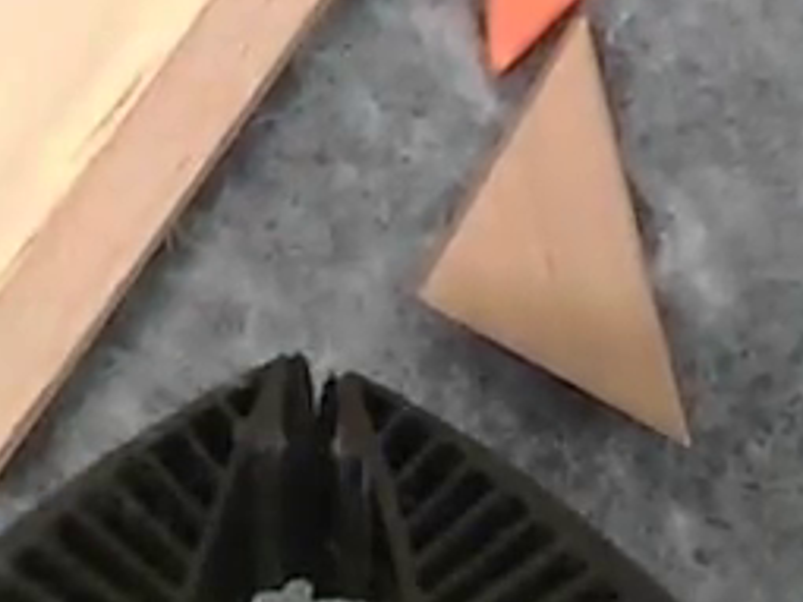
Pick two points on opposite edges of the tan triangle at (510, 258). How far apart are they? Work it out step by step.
Actual span: about 2.4 cm
Edge pixels: (422, 280), (636, 228)
Span in the image = sqrt((636 - 422)^2 + (280 - 228)^2) = 220 px
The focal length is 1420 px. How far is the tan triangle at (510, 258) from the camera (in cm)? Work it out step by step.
Depth = focal length * actual span / span in the image = 1420 * 2.4 / 220 = 15.5 cm
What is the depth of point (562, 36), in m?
0.15
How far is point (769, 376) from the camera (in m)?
0.16
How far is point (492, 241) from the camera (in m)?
0.15
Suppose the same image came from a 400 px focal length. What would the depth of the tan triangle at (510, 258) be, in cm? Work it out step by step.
Depth = focal length * actual span / span in the image = 400 * 2.4 / 220 = 4.4 cm
